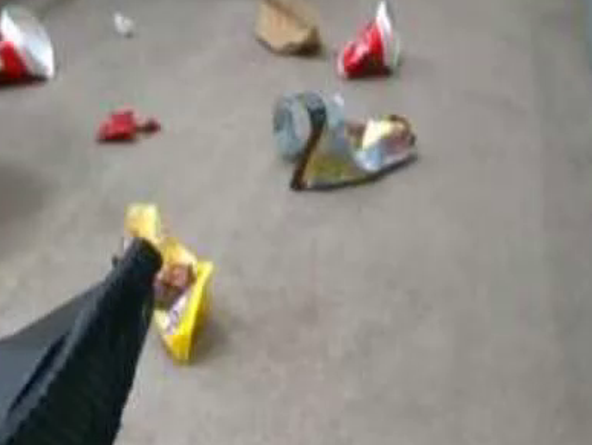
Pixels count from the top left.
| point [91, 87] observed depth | 125 cm |
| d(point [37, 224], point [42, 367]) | 87 cm |
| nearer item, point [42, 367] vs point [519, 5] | point [42, 367] |
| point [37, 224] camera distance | 93 cm |
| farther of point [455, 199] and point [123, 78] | point [123, 78] |
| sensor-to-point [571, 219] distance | 92 cm |
